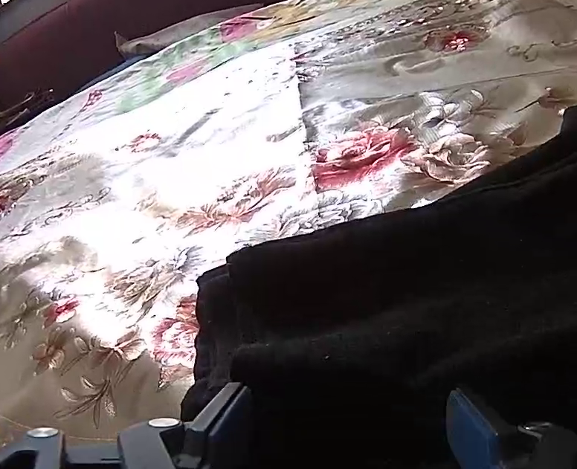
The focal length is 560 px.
Find the floral bedspread. Give the pixel, then the depth in centimeters. It may not be in the frame, in which case answer 'absent'.
column 82, row 235, 53.8 cm
Based on this photo, what's the distance between pixel column 54, row 221 and pixel column 215, row 206?
23.1 cm
